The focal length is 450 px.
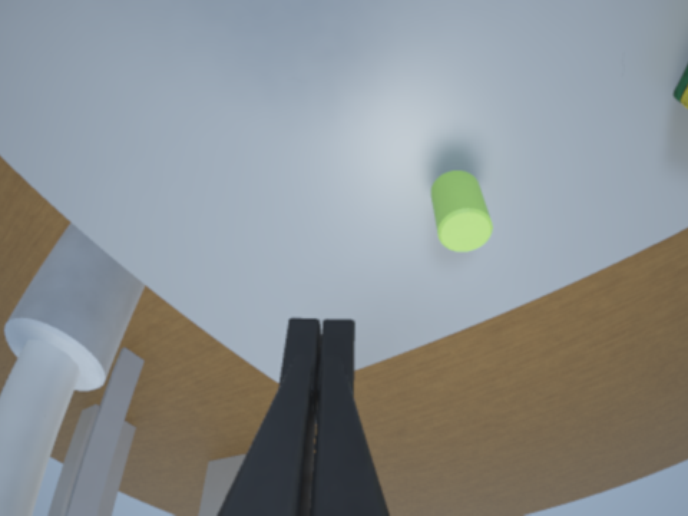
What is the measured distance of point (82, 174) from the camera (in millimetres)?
199

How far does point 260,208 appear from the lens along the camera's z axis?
0.690 ft

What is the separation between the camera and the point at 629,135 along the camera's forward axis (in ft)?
0.559

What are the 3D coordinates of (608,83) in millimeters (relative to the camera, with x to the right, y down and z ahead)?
(110, -73, 156)

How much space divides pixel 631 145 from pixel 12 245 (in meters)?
1.968

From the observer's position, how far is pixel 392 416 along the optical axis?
2162 mm

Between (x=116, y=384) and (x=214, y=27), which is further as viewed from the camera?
(x=116, y=384)

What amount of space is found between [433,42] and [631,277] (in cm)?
166.6

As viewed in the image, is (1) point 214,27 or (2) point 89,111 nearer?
(1) point 214,27

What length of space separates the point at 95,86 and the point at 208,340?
68.32 inches

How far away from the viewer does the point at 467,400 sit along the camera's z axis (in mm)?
2042

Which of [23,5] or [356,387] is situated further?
[356,387]

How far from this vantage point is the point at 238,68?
16.4 cm

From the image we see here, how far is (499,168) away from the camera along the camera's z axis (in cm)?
18.9

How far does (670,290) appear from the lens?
1.486m

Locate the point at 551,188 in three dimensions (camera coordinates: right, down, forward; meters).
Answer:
(0.097, -0.033, 0.194)

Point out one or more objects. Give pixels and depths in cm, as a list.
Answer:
- cylinder (460, 211): 17.0 cm

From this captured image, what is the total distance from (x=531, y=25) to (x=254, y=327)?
0.222 meters
